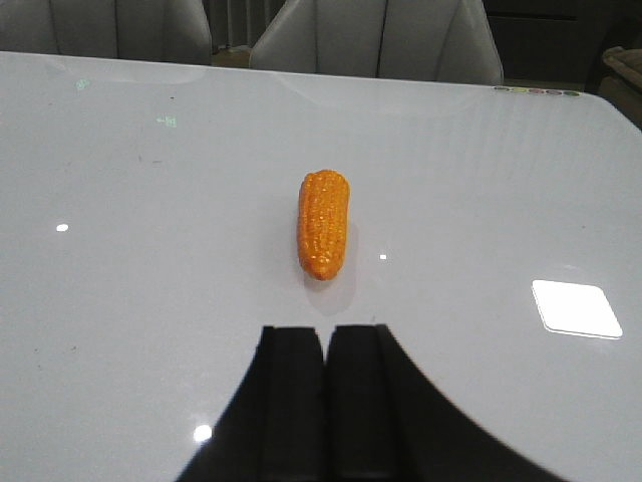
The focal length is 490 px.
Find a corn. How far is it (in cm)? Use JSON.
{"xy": [323, 222], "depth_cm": 39.4}
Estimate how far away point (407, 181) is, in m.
0.549
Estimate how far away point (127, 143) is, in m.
0.598
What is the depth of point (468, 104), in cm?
77.9
